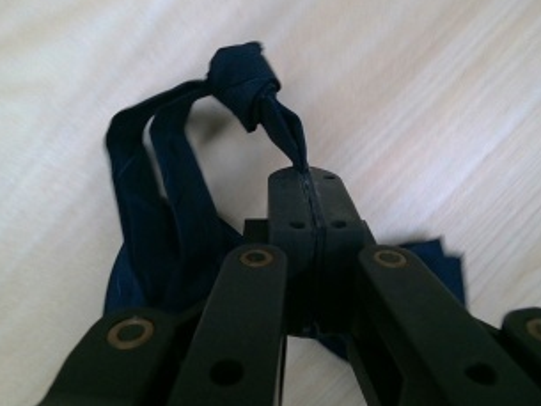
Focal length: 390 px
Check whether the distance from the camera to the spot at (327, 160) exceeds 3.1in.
Yes.

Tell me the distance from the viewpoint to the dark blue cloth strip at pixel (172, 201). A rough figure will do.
5in.

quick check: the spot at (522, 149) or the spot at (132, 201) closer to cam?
The spot at (132, 201).

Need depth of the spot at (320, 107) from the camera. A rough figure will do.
5in.

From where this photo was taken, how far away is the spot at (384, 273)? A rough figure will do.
3in.

